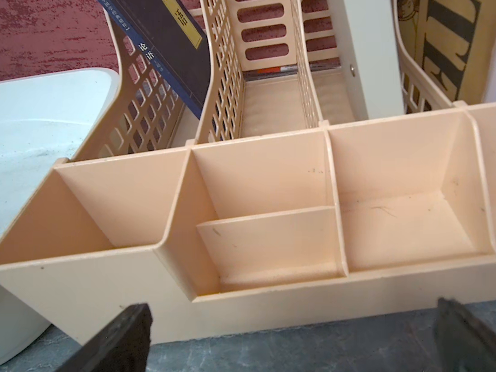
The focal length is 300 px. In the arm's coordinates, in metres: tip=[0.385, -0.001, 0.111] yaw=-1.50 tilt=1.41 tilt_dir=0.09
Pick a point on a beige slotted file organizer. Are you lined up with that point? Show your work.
Beige slotted file organizer: pixel (325, 220)
Where the gripper would land, going straight down: below the image
Offset right in the image ≈ 0.016 m
Offset up in the image ≈ 0.073 m
Image right, in the arm's axes = (cos(yaw), sin(yaw)) = (cos(-1.50), sin(-1.50)) = (0.071, -0.997)
Image up, in the arm's axes = (-sin(yaw), cos(yaw)) = (0.997, 0.071)
Move = offset right × image right + offset up × image up = 0.016 × (0.071, -0.997) + 0.073 × (0.997, 0.071) = (0.074, -0.011) m
Goal = tip + move = (0.385, -0.001) + (0.074, -0.011) = (0.459, -0.012) m
Length of the move = √(0.074² + (-0.011)²) = 0.075 m
Lined up (within 0.02 m)? 0.075 ≥ 0.02, so no
